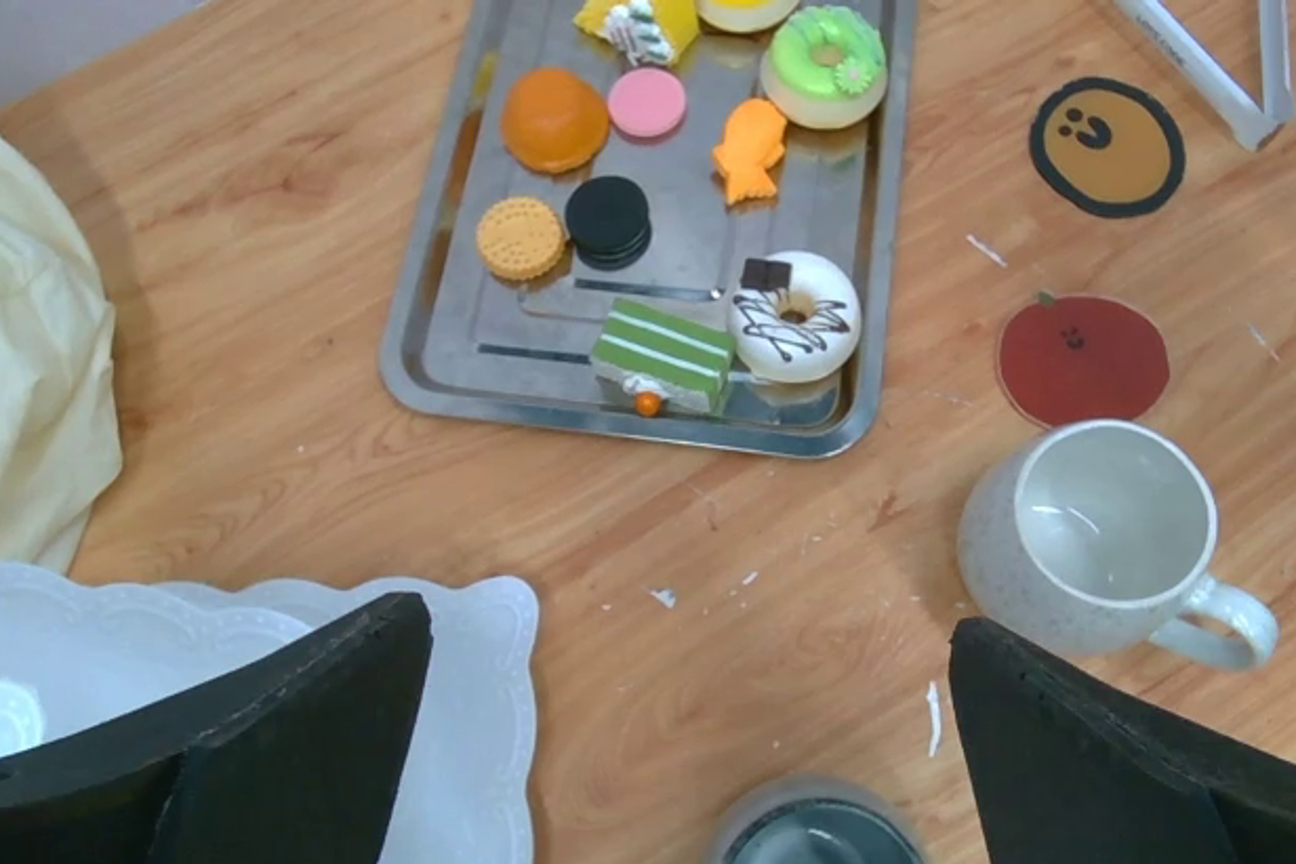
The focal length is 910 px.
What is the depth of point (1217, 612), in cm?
34.9
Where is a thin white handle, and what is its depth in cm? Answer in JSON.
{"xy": [1217, 600], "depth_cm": 34.9}
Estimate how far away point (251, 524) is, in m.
0.46
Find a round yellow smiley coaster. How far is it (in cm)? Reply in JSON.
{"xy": [1105, 141], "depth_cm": 50.0}
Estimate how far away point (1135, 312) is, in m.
0.47
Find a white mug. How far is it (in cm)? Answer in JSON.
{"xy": [1086, 520], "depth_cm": 42.6}
